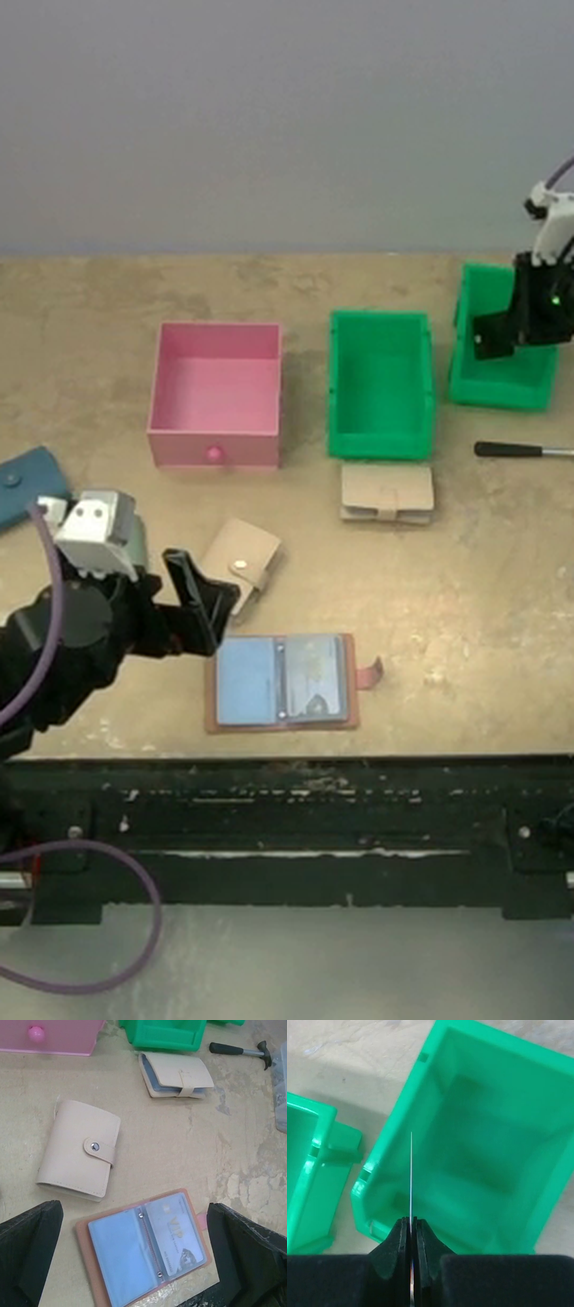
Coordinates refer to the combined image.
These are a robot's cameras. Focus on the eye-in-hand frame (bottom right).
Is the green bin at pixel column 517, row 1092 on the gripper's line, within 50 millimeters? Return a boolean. False
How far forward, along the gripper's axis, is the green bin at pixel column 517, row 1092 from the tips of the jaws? Approx. 11.7 centimeters.
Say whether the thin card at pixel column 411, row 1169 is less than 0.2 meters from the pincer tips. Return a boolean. True
